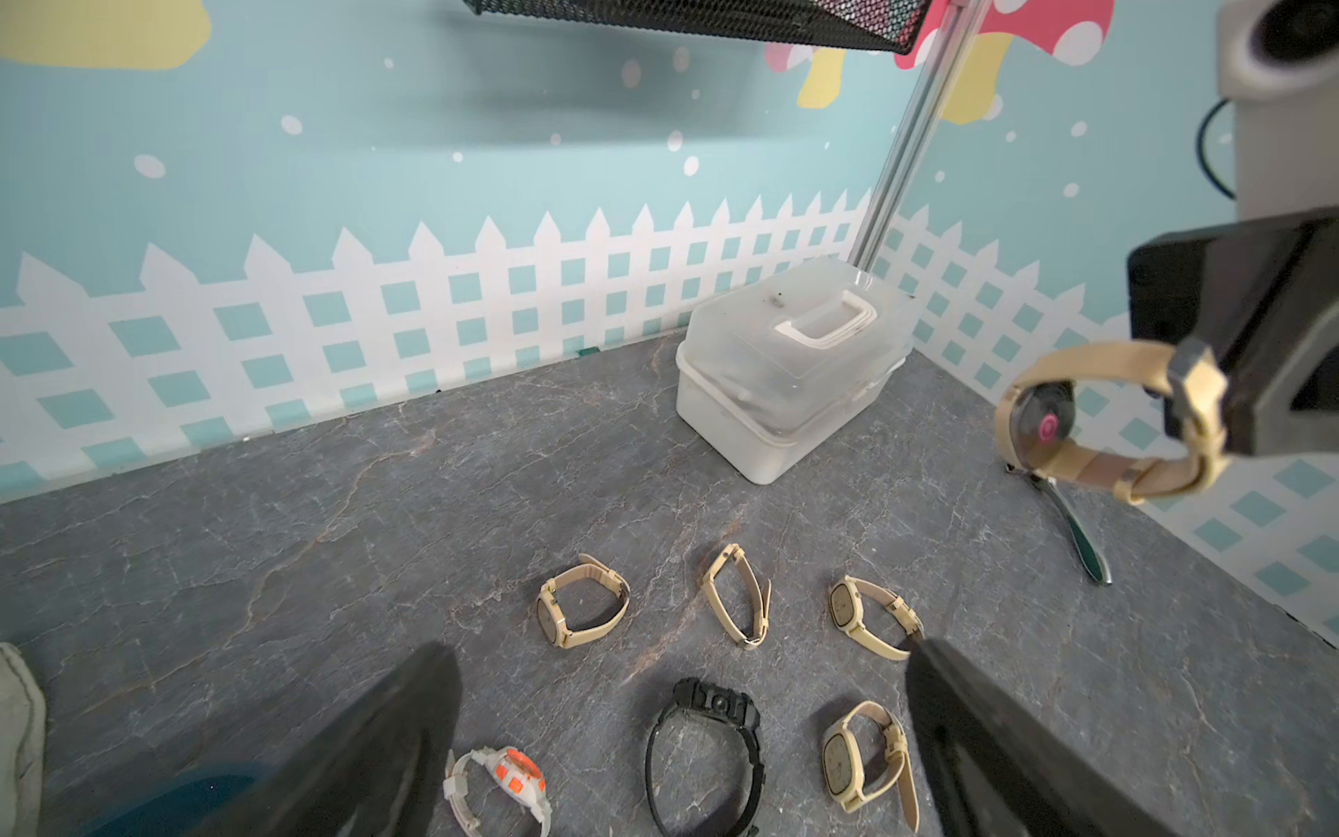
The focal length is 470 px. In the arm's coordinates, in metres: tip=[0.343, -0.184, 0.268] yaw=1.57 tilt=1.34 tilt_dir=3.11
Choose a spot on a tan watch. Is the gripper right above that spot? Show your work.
Tan watch: pixel (588, 570)
Where the gripper would land: below the image
Offset right in the image ≈ -0.039 m
Offset up in the image ≈ 0.166 m
Image right, in the arm's axes = (cos(yaw), sin(yaw)) = (cos(1.57), sin(1.57)) = (0.001, 1.000)
Image up, in the arm's axes = (-sin(yaw), cos(yaw)) = (-1.000, 0.001)
Move = offset right × image right + offset up × image up = -0.039 × (0.001, 1.000) + 0.166 × (-1.000, 0.001) = (-0.166, -0.039) m
New position = tip + move = (0.343, -0.184) + (-0.166, -0.039) = (0.177, -0.223) m
Length of the move = √((-0.166)² + (-0.039)²) = 0.171 m
Lined up (within 0.02 m)? 0.171 ≥ 0.02, so no
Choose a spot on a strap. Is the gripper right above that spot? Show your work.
Strap: pixel (1174, 370)
Where the gripper would land: below the image
Offset right in the image ≈ 0.134 m
Offset up in the image ≈ 0.065 m
Image right, in the arm's axes = (cos(yaw), sin(yaw)) = (cos(1.57), sin(1.57)) = (0.001, 1.000)
Image up, in the arm's axes = (-sin(yaw), cos(yaw)) = (-1.000, 0.001)
Move = offset right × image right + offset up × image up = 0.134 × (0.001, 1.000) + 0.065 × (-1.000, 0.001) = (-0.065, 0.134) m
New position = tip + move = (0.343, -0.184) + (-0.065, 0.134) = (0.278, -0.050) m
Length of the move = √((-0.065)² + 0.134²) = 0.149 m
Lined up (within 0.02 m)? 0.149 ≥ 0.02, so no
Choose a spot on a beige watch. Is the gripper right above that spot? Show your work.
Beige watch: pixel (844, 600)
Where the gripper would land: below the image
Offset right in the image ≈ 0.170 m
Offset up in the image ≈ 0.156 m
Image right, in the arm's axes = (cos(yaw), sin(yaw)) = (cos(1.57), sin(1.57)) = (0.001, 1.000)
Image up, in the arm's axes = (-sin(yaw), cos(yaw)) = (-1.000, 0.001)
Move = offset right × image right + offset up × image up = 0.170 × (0.001, 1.000) + 0.156 × (-1.000, 0.001) = (-0.156, 0.170) m
New position = tip + move = (0.343, -0.184) + (-0.156, 0.170) = (0.187, -0.014) m
Length of the move = √((-0.156)² + 0.170²) = 0.231 m
Lined up (within 0.02 m)? 0.231 ≥ 0.02, so no
